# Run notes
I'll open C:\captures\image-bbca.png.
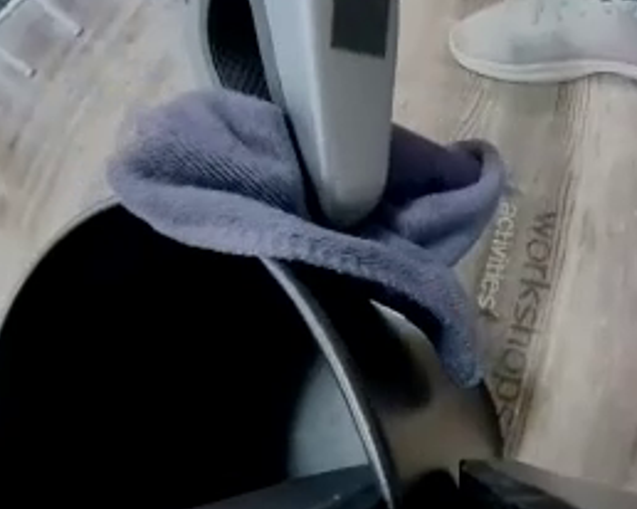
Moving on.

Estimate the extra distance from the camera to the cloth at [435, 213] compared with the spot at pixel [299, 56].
4.7cm
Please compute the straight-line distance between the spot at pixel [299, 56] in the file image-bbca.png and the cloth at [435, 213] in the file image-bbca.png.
7.7cm
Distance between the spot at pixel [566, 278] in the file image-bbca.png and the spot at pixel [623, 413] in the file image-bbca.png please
12.6cm
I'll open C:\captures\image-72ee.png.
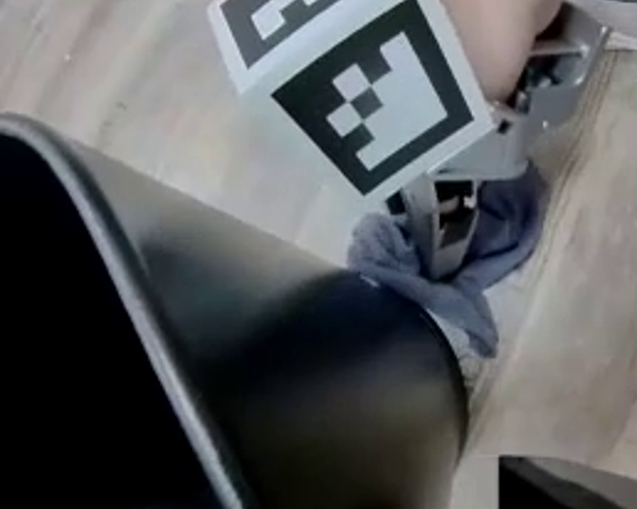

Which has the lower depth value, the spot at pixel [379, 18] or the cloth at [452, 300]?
The spot at pixel [379, 18]
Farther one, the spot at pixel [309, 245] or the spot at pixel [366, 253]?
The spot at pixel [309, 245]
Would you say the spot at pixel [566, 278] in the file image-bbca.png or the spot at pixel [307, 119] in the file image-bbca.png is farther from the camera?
The spot at pixel [566, 278] in the file image-bbca.png
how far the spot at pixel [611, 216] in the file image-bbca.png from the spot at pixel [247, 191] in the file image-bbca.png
31.8cm
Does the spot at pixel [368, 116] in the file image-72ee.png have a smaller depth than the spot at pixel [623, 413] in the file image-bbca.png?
Yes
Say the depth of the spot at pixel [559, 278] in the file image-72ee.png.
24.0cm
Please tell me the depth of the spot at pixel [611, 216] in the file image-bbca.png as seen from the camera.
26.4cm
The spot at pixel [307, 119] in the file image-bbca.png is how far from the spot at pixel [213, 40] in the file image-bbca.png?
6.5cm
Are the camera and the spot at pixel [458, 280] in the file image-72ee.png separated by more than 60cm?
No
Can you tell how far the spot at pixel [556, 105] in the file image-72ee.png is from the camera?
15.5cm
